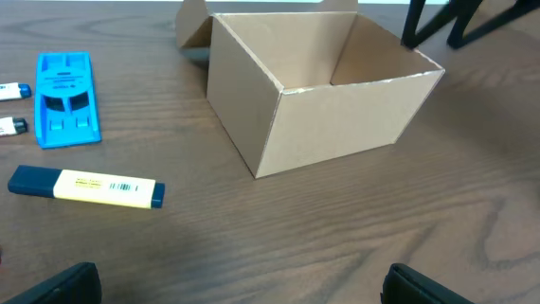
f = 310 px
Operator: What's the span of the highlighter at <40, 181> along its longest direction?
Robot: 115 mm
